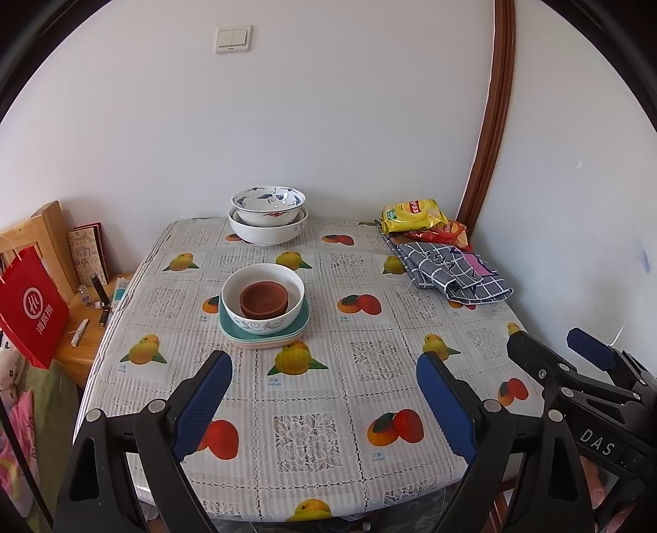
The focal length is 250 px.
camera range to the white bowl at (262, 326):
32.5 centimeters
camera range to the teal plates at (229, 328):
33.8 centimeters
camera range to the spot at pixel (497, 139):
57.4 centimeters
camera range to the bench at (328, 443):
26.6 centimeters
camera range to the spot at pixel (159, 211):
61.8 centimeters
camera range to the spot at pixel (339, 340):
39.9 centimeters
